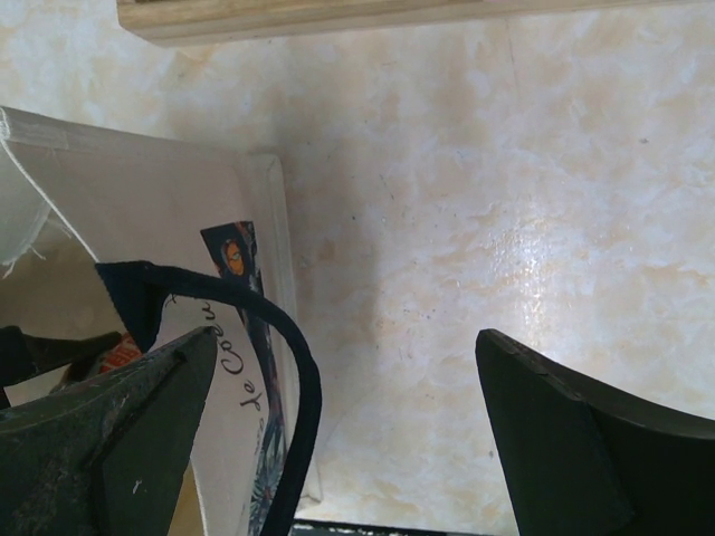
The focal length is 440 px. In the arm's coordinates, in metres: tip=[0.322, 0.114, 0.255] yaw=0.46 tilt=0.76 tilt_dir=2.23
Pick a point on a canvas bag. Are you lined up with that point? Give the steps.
Canvas bag: at (160, 201)
Where the gripper would land, going straight down: (399, 260)
Offset right in the picture ≈ -0.119 m
Offset up in the picture ≈ 0.046 m
Picture right, in the arm's axes = (cos(yaw), sin(yaw)) = (cos(0.46), sin(0.46)) = (0.896, 0.444)
Picture up, in the arm's axes = (-sin(yaw), cos(yaw)) = (-0.444, 0.896)
Move = offset right × picture right + offset up × picture up = -0.119 × (0.896, 0.444) + 0.046 × (-0.444, 0.896) = (-0.127, -0.012) m
Target = tip + move = (0.322, 0.114) + (-0.127, -0.012) = (0.195, 0.102) m
Distance to move = √((-0.127)² + (-0.012)²) = 0.128 m
Lined up (within 0.02 m)? 0.128 ≥ 0.02, so no
